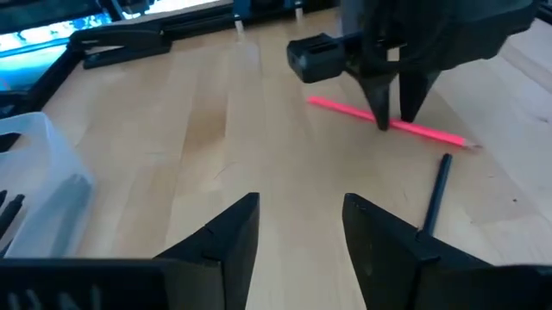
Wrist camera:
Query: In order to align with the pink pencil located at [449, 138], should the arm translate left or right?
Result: right
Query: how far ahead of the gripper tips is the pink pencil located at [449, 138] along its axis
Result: 15 centimetres
